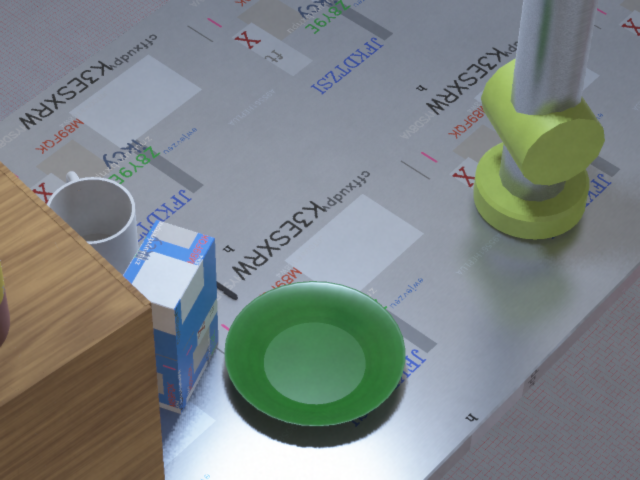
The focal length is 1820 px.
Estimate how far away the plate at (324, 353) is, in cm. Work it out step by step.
Physical span ≈ 17.6 cm
Endpoints: (224, 353), (405, 353)
Span in pixels = 405 - 224 = 181 px
Distance = focal length * physical span / span in pixels = 1820 * 17.6 / 181 = 177.0 cm
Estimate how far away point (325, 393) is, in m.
1.757
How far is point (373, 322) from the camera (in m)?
1.801
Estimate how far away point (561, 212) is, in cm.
187.5
